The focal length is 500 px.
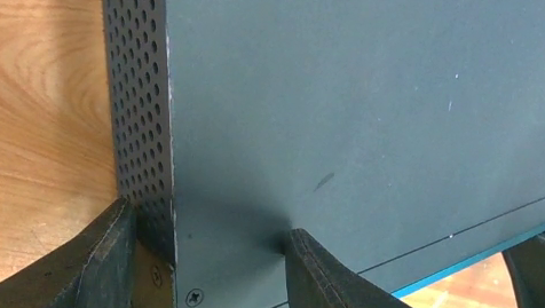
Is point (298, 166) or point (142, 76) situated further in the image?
point (298, 166)

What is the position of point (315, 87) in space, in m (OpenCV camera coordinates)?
(0.011, -0.018, 0.140)

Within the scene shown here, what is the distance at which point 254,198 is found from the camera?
137mm

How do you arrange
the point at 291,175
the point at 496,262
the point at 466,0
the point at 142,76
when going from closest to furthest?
the point at 142,76 < the point at 291,175 < the point at 466,0 < the point at 496,262

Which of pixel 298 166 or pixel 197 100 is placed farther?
pixel 298 166

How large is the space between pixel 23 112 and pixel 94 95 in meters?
0.021

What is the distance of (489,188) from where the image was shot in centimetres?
21.7

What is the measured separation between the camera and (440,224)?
7.91 inches

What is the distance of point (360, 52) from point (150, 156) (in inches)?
2.65

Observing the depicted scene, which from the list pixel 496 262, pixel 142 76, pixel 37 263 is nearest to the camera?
pixel 37 263

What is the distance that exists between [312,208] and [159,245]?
48mm

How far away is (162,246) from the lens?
0.428 feet

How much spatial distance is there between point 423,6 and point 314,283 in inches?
3.93

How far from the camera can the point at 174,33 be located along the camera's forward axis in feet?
0.364

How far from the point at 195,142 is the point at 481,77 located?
0.390 ft

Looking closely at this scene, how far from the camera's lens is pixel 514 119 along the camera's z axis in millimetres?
213

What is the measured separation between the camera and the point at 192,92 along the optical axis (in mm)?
117

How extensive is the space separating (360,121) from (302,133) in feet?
0.074

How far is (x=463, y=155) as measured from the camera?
0.197 metres

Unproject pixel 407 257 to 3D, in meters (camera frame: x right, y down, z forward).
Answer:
(0.050, 0.039, 0.193)

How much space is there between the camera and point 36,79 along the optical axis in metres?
0.134

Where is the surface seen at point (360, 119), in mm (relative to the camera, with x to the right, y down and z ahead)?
(26, -10, 155)

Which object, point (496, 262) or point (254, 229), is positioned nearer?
point (254, 229)
